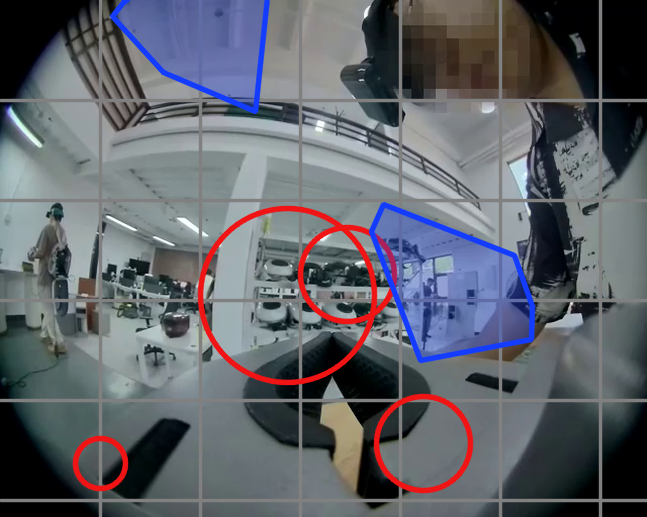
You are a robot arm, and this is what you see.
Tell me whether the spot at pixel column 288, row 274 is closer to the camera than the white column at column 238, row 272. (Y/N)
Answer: N.
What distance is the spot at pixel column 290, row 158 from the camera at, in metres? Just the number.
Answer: 1.40
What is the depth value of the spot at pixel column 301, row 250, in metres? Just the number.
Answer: 1.88
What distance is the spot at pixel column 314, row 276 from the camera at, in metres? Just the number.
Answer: 1.40
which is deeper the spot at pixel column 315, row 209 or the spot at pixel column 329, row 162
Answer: spot at pixel column 315, row 209
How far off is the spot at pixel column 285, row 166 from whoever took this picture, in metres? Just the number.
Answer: 1.48
